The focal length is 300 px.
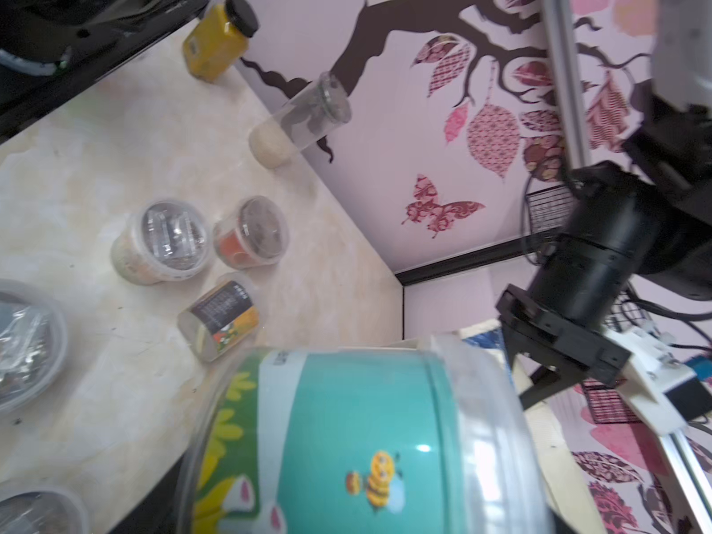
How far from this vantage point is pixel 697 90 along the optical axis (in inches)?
6.81

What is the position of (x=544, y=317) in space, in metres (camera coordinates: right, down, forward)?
(0.139, 0.035, 0.230)

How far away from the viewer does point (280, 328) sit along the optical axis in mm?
422

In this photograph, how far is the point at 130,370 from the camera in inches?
10.01

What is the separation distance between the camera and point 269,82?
562mm

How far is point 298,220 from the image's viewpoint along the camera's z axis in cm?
52.5

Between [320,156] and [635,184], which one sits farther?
[320,156]

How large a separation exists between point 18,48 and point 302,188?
388 mm

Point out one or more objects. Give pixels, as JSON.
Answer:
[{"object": "teal jar", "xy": [364, 417]}]

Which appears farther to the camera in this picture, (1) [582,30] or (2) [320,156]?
(2) [320,156]

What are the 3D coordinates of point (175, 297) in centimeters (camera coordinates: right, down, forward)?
(-18.9, 2.9, 30.5)

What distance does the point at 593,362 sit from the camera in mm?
224

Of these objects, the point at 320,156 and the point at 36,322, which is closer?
the point at 36,322

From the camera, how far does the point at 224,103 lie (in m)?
0.44

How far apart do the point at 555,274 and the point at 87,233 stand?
397 millimetres

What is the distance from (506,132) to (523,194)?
154 mm

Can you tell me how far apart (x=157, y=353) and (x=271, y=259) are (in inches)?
5.74

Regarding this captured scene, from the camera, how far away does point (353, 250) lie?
68.0 centimetres
